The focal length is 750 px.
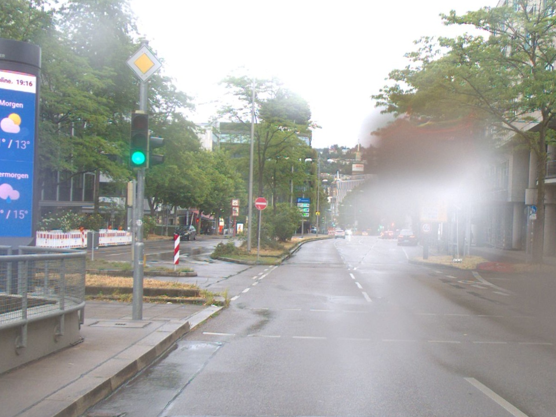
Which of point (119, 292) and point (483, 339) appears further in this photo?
point (119, 292)

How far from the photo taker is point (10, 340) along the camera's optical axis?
7.49 meters

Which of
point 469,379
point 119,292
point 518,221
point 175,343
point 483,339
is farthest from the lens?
point 518,221

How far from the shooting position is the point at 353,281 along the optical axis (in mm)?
25021

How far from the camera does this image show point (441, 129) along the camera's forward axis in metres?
42.3

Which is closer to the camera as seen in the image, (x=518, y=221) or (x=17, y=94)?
(x=17, y=94)

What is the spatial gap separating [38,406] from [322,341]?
542 cm

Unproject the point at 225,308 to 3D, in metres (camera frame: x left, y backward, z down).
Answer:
(1.07, -15.57, 1.96)

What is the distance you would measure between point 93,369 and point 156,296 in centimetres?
829

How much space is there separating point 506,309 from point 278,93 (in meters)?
34.2

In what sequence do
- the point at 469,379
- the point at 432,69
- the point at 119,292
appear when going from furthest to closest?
the point at 432,69 → the point at 119,292 → the point at 469,379

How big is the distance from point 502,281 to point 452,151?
551 inches

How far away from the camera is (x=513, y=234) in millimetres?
64905

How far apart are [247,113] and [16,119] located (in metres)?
30.6

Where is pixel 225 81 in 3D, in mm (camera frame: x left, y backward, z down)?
(3100, -45883, -7231)

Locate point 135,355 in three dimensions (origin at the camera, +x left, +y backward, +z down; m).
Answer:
(1.63, -8.74, 1.60)

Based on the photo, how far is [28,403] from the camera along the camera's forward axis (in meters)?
6.39

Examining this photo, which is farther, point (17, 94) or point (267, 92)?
point (267, 92)

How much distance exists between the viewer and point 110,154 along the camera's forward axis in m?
53.1

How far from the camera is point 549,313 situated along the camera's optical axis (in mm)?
15823

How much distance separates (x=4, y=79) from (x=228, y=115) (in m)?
32.5

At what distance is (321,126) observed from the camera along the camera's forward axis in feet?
156

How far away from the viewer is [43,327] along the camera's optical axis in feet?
27.2
